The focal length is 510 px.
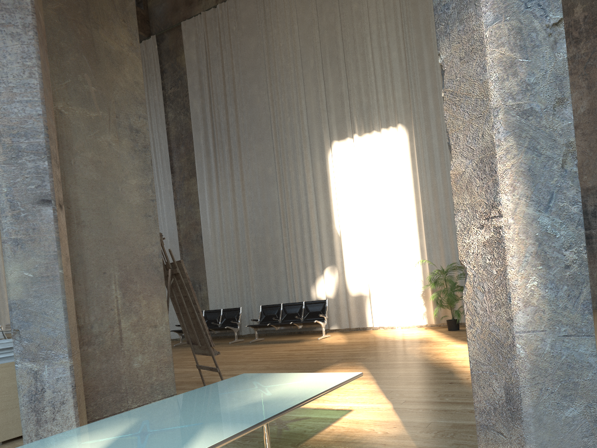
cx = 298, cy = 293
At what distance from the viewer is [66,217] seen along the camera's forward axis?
13.5ft

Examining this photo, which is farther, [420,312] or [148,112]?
[148,112]

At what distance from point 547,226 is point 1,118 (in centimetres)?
309

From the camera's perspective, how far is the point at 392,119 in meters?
11.2

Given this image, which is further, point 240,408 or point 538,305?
point 240,408

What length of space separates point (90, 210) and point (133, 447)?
111 inches

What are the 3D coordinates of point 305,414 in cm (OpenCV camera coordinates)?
(6, 108, 456)

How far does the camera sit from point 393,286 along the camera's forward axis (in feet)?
37.3

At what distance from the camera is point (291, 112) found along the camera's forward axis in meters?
12.4

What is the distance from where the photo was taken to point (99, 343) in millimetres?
4275

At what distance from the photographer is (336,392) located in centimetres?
537

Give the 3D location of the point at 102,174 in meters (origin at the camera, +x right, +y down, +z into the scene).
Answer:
(-1.70, -1.03, 4.45)

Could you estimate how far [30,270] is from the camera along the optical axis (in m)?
3.13

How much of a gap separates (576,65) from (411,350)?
6371 millimetres

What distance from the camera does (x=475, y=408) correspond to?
1993 millimetres

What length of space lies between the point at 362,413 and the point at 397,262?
7250mm

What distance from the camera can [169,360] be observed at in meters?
4.95

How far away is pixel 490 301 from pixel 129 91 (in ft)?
13.8

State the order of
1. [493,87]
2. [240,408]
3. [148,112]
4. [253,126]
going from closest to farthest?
[493,87] < [240,408] < [253,126] < [148,112]

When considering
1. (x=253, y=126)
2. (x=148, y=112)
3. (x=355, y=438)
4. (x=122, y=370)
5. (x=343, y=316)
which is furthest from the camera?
(x=148, y=112)

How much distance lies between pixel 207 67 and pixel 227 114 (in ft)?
4.69

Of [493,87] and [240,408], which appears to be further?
[240,408]

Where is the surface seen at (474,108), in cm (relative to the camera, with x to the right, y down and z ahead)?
(62, -65, 181)
